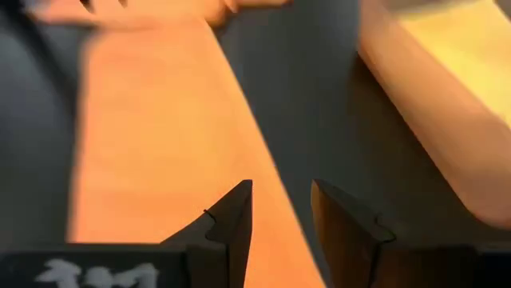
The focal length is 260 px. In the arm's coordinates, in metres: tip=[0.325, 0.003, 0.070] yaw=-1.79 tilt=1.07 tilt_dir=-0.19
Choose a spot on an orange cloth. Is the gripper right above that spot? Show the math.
Orange cloth: at (171, 146)
Spot straight below the gripper: (279, 250)
Gap right in the image ≈ -0.088 m
Gap up in the image ≈ 0.087 m
Image right, in the arm's axes = (cos(yaw), sin(yaw)) = (cos(-1.79), sin(-1.79)) = (-0.217, -0.976)
Image up, in the arm's axes = (-sin(yaw), cos(yaw)) = (0.976, -0.217)
Move = gap right × image right + gap up × image up = -0.088 × (-0.217, -0.976) + 0.087 × (0.976, -0.217) = (0.104, 0.067) m
Goal = tip + move = (0.325, 0.003) + (0.104, 0.067) = (0.429, 0.070) m
Distance to move = √(0.104² + 0.067²) = 0.124 m
Lined up (within 0.02 m)? 0.124 ≥ 0.02, so no
